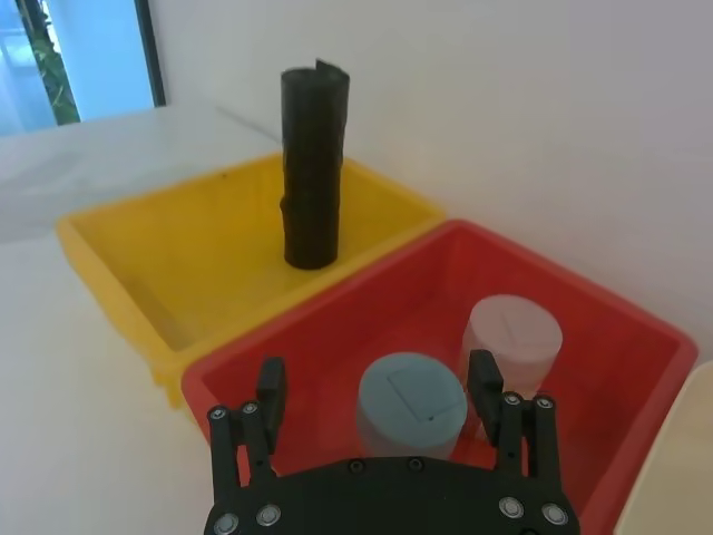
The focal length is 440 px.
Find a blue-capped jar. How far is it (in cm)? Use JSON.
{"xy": [411, 405], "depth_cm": 19.5}
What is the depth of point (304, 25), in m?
0.488
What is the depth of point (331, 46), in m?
0.472
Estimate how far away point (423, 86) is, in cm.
40.9
